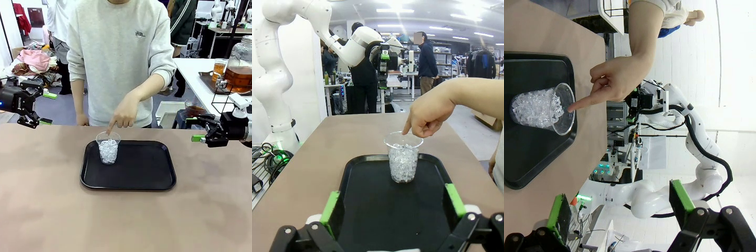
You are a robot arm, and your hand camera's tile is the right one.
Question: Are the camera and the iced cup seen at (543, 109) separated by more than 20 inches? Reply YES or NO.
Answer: NO.

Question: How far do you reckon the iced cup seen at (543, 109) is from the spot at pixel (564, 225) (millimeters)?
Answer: Around 216 millimeters.

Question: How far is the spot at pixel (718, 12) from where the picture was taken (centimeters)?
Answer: Around 286.2 centimeters.

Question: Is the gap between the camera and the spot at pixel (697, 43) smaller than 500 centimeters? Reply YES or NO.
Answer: YES.

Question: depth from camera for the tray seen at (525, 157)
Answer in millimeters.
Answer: Around 369 millimeters.

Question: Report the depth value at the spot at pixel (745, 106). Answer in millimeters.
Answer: Around 3227 millimeters.

